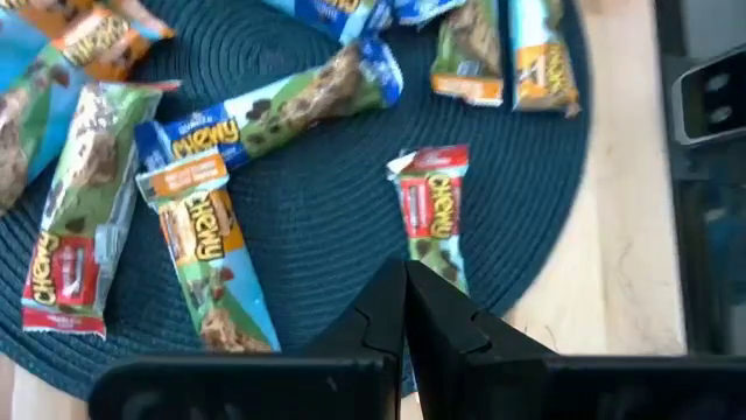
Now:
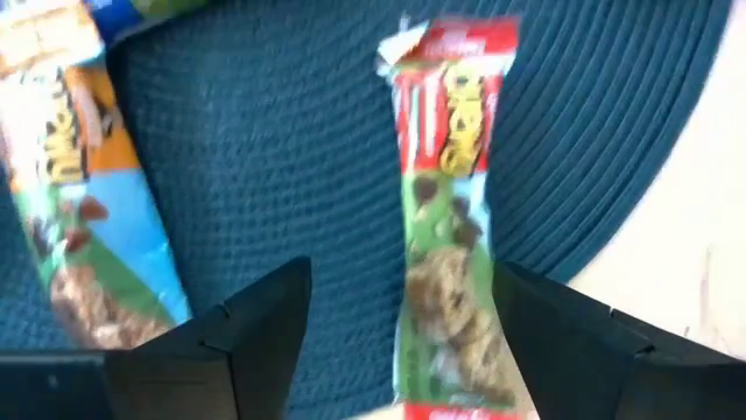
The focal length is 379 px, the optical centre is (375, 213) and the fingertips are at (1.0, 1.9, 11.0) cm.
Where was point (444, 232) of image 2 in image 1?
[438, 271]
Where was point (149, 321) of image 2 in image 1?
[259, 343]
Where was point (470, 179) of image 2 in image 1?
[449, 239]
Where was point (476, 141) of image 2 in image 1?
[450, 217]
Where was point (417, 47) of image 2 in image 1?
[411, 164]
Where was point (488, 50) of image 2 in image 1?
[452, 163]
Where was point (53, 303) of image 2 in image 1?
[203, 333]
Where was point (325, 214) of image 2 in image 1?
[361, 266]
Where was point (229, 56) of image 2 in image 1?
[294, 174]
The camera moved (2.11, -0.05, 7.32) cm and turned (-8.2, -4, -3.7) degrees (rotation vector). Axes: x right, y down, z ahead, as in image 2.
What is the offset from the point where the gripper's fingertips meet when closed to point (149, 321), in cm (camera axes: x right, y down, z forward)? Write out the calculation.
Match in image 1: (259, 343)
Lens distortion: small
With the camera's turn undone = (259, 343) rotated by (8.2, 4, 3.7) degrees = (285, 277)
Parallax in x = 285 - 149 = 136 px
Pixels from centre = 285 - 375 = -90 px
Depth = (focal length * move right - pixels from centre * move ahead) / parallax = (379 * 2.11 - (-90) * 7.32) / 136 = (799.69 - (-658.8)) / 136 = 1458.49 / 136 = 10.7 cm
Right of the camera = (x - centre x) * depth / focal length = (149 - 375) * 10.7 / 379 = -6.4 cm
Down from the camera = (y - centre y) * depth / focal length = (321 - 213) * 10.7 / 379 = 3.0 cm
From the fingertips = (right, down, depth) - fingertips = (-6.4, 3.0, 10.7) - (1.0, 1.9, 11.0) = (-7.4, 1.1, -0.3) cm
Would closing now pinch that exact spot? no
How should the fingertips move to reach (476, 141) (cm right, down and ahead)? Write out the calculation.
Match in image 1: (450, 217)
Lens distortion: small
With the camera's turn undone = (450, 217) rotated by (8.2, 4, 3.7) degrees = (480, 168)
Parallax in y = 168 - 141 = 27 px
Pixels from centre = 168 - 213 = -45 px
Depth = (focal length * move down - pixels from centre * move ahead) / parallax = (379 * (-0.05) - (-45) * 7.32) / 27 = (-18.95 - (-329.4)) / 27 = 310.45 / 27 = 11.5 cm
Right of the camera = (x - centre x) * depth / focal length = (476 - 375) * 11.5 / 379 = 3.1 cm
Down from the camera = (y - centre y) * depth / focal length = (141 - 213) * 11.5 / 379 = -2.2 cm
From the fingertips = (right, down, depth) - fingertips = (3.1, -2.2, 11.5) - (1.0, 1.9, 11.0) = (2.1, -4.1, 0.5) cm
Would closing now pinch that exact spot? no
